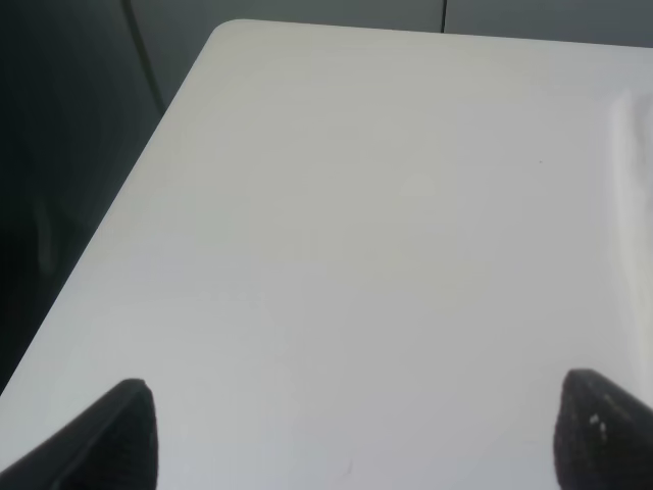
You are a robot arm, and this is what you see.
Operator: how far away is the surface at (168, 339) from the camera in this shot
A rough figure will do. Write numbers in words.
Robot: Seventeen inches
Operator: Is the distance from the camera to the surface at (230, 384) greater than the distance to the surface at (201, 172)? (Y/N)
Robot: N
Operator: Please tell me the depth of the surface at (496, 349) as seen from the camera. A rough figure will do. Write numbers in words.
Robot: Sixteen inches
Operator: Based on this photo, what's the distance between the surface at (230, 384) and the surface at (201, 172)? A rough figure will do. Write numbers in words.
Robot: Eight inches
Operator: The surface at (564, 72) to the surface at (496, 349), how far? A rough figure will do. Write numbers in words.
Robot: Thirteen inches
